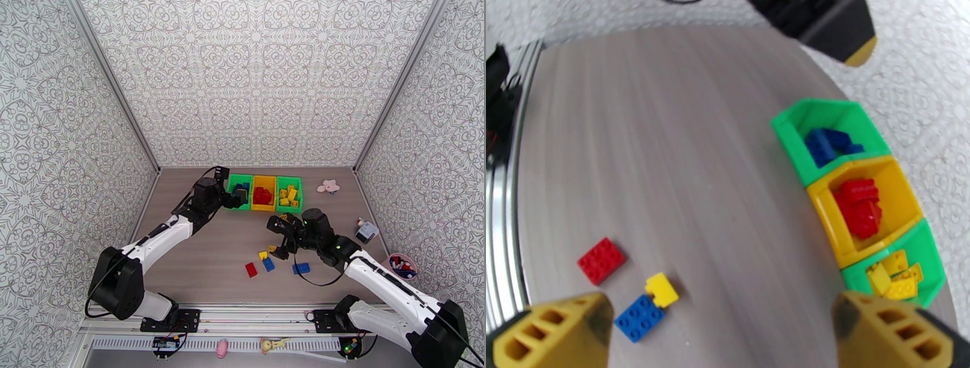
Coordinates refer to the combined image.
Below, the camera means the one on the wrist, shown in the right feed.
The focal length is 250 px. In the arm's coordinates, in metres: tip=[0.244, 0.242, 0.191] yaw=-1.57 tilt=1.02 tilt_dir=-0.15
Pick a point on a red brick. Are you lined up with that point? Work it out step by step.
Red brick: at (603, 260)
Going straight down, the gripper lands at: (687, 316)
Gap right in the picture ≈ -0.095 m
Gap up in the picture ≈ 0.049 m
Picture right, in the arm's axes = (cos(yaw), sin(yaw)) = (cos(-1.57), sin(-1.57)) = (0.001, -1.000)
Picture up, in the arm's axes = (-sin(yaw), cos(yaw)) = (1.000, 0.001)
Move = gap right · picture right + gap up · picture up = -0.095 · (0.001, -1.000) + 0.049 · (1.000, 0.001) = (0.049, 0.095) m
Goal = tip + move = (0.244, 0.242) + (0.049, 0.095) = (0.293, 0.337) m
Distance to move = √(0.049² + 0.095²) = 0.107 m
Lined up (within 0.02 m)? 0.107 ≥ 0.02, so no
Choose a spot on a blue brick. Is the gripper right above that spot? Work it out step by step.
Blue brick: at (639, 317)
Going straight down, the gripper lands at: (687, 316)
Gap right in the picture ≈ -0.051 m
Gap up in the picture ≈ -0.007 m
Picture right, in the arm's axes = (cos(yaw), sin(yaw)) = (cos(-1.57), sin(-1.57)) = (0.001, -1.000)
Picture up, in the arm's axes = (-sin(yaw), cos(yaw)) = (1.000, 0.001)
Move = gap right · picture right + gap up · picture up = -0.051 · (0.001, -1.000) + (-0.007) · (1.000, 0.001) = (-0.007, 0.051) m
Goal = tip + move = (0.244, 0.242) + (-0.007, 0.051) = (0.237, 0.293) m
Distance to move = √((-0.007)² + 0.051²) = 0.051 m
Lined up (within 0.02 m)? 0.051 ≥ 0.02, so no
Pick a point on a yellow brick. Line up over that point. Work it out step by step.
Yellow brick: at (661, 289)
Going straight down, the gripper lands at: (687, 316)
Gap right in the picture ≈ -0.029 m
Gap up in the picture ≈ 0.025 m
Picture right, in the arm's axes = (cos(yaw), sin(yaw)) = (cos(-1.57), sin(-1.57)) = (0.001, -1.000)
Picture up, in the arm's axes = (-sin(yaw), cos(yaw)) = (1.000, 0.001)
Move = gap right · picture right + gap up · picture up = -0.029 · (0.001, -1.000) + 0.025 · (1.000, 0.001) = (0.025, 0.029) m
Goal = tip + move = (0.244, 0.242) + (0.025, 0.029) = (0.269, 0.271) m
Distance to move = √(0.025² + 0.029²) = 0.038 m
Lined up before moving (within 0.02 m)? 0.038 ≥ 0.02, so no
